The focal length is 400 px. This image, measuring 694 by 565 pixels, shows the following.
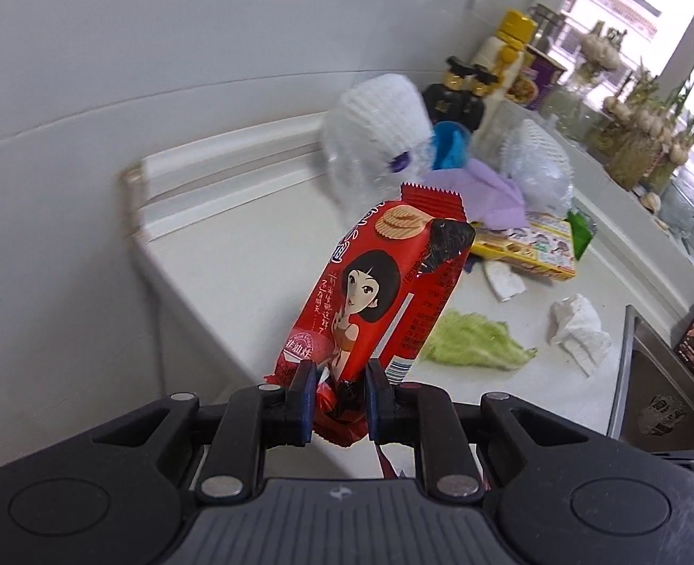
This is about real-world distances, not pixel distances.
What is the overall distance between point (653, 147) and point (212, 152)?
623 millimetres

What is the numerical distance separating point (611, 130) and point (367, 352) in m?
0.649

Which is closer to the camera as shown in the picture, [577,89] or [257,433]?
[257,433]

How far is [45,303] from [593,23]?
853 millimetres

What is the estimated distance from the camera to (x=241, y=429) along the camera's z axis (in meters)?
0.077

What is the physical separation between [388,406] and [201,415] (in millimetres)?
47

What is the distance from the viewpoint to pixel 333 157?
14.07 inches

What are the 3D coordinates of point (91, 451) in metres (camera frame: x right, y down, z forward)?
(-0.049, 0.033, 0.060)

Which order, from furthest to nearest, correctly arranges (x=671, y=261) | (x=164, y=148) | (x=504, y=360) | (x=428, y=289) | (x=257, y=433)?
1. (x=671, y=261)
2. (x=504, y=360)
3. (x=164, y=148)
4. (x=428, y=289)
5. (x=257, y=433)

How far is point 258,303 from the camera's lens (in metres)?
0.279

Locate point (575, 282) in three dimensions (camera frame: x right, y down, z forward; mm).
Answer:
(311, 1, 478)

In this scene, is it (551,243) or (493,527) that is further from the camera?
(551,243)

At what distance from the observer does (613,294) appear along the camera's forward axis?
50.7cm

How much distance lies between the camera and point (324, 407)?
13.5 centimetres

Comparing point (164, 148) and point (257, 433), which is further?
point (164, 148)

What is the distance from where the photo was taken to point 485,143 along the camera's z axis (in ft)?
1.914

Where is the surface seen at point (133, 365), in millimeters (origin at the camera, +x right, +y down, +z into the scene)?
(-249, 98, 411)

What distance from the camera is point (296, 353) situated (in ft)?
0.477

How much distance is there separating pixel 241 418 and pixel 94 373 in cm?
37.6

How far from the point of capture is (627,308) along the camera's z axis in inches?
19.50

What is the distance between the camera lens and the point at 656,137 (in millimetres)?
448

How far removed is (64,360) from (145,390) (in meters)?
0.170

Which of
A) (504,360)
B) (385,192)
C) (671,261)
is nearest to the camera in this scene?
(504,360)
